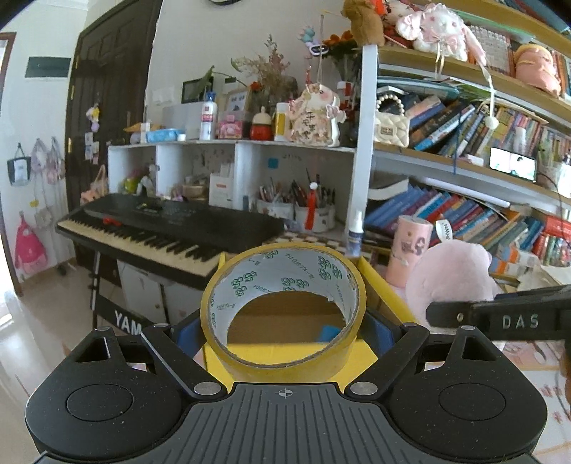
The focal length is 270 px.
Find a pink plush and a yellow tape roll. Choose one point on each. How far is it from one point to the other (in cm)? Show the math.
Pink plush: at (450, 271), depth ≈ 17.0 cm
Yellow tape roll: at (272, 268), depth ≈ 16.1 cm
Difference across the image ≈ 12.9 cm
Depth difference = 17.0 - 16.1 = 0.9 cm
Distance = sqrt(difference across the image^2 + depth difference^2) = sqrt(12.9^2 + 0.9^2) = 12.9 cm
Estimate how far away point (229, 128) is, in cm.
82.7
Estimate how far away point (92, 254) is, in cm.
178.1
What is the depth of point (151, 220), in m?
0.793
